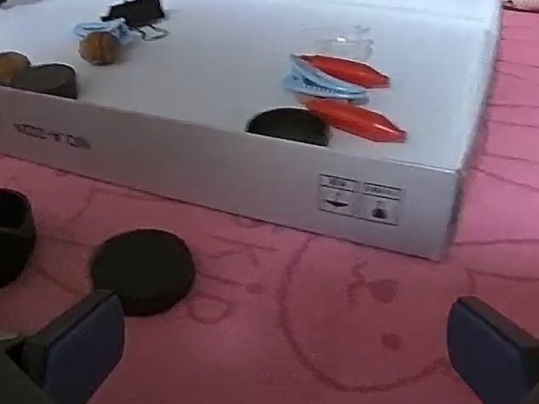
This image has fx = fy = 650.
The black disc seen at <147, 268> — how wide is it in reality? Use centimeters. Format: JSON
Answer: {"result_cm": 3}
Which lies at the greater depth: the black disc seen at <147, 268> or the black binder clip seen at <142, 9>? Format: JSON
Answer: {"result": "black binder clip"}
how far away is the blue clip seen at <306, 80> from the camera in this shot
Use centimeters. Format: JSON
Answer: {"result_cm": 29}
